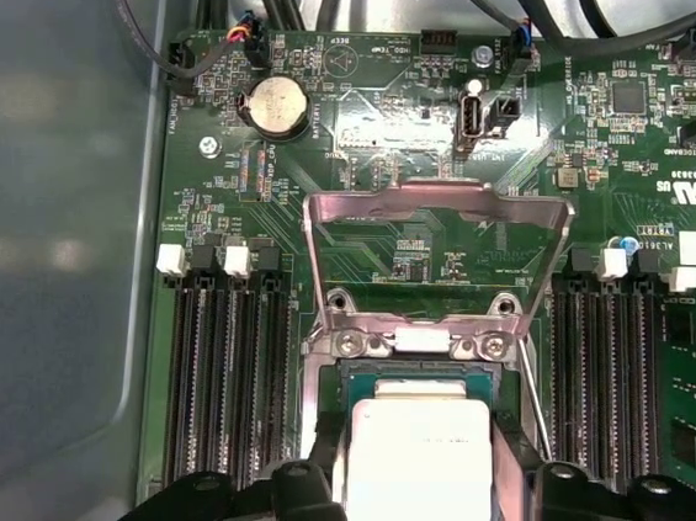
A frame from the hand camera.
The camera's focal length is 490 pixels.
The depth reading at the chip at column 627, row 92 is 17.2cm.
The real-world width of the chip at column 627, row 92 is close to 1.1cm.
